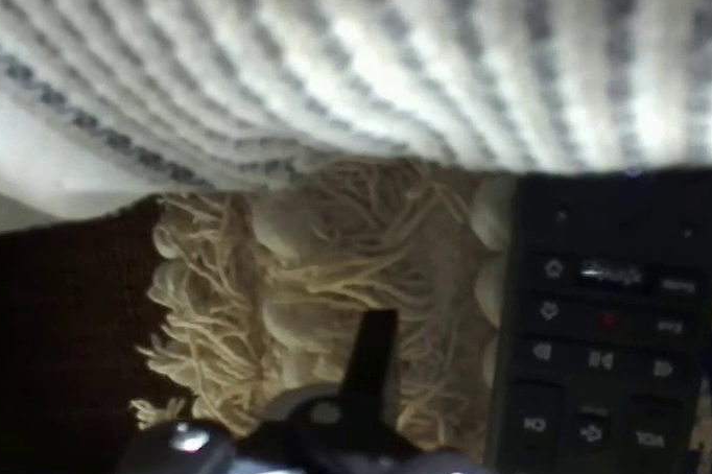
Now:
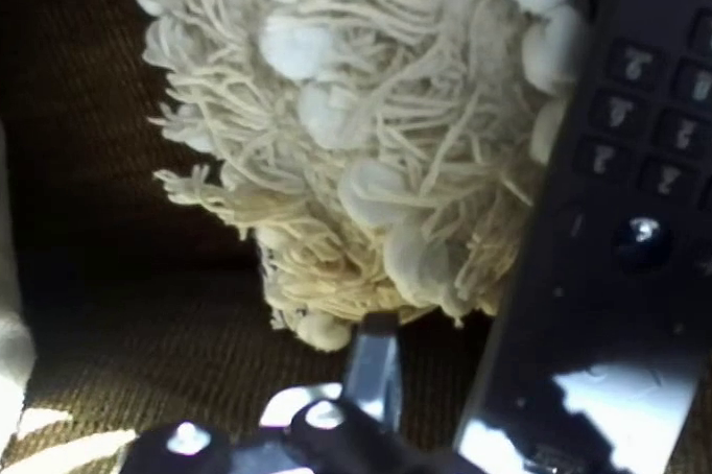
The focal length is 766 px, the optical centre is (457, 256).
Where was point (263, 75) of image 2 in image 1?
[257, 332]
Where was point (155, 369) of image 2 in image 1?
out of view
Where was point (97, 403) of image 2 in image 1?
out of view
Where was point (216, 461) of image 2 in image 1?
on the gripper
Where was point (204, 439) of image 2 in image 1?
on the gripper
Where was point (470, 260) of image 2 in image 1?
out of view
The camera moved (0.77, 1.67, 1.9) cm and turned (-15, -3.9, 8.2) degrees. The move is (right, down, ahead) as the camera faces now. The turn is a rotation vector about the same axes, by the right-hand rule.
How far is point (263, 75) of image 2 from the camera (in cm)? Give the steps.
Match in image 1: (257, 332)
Lens distortion: small
Without the rotation = (257, 332) rotated by (15, 3.9, -8.2) degrees = (310, 155)
Parallax in y = 155 − 75 = 80 px
Pixels from centre = 155 − 256 = -101 px
Depth = (focal length × move down − pixels from centre × move ahead) ÷ parallax = (766 × 1.67 − (-101) × 1.9) ÷ 80 = (1279.22 − (-191.9)) ÷ 80 = 1471.12 ÷ 80 = 18.4 cm
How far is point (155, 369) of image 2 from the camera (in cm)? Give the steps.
Match in image 1: out of view, so can't triangulate
Estimated depth ≈ 25.0 cm
